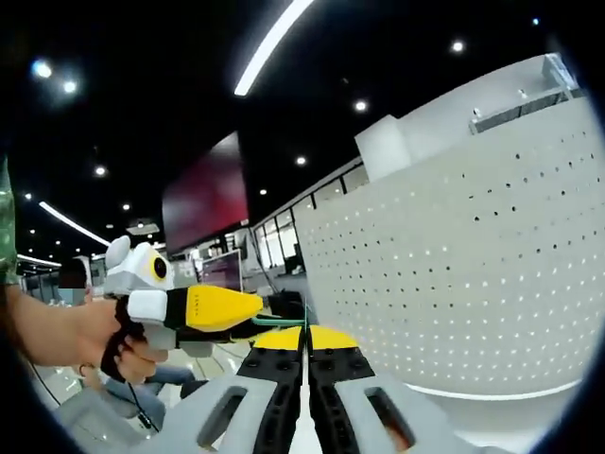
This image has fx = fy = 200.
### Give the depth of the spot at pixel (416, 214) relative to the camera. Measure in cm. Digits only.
23.0

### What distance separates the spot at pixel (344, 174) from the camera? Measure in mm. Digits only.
4034

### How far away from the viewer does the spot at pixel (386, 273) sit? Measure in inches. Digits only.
11.3

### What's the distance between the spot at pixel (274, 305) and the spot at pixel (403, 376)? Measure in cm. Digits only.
251.8

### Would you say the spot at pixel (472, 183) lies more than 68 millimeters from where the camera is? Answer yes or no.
Yes.

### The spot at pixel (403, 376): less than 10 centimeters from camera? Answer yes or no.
No.

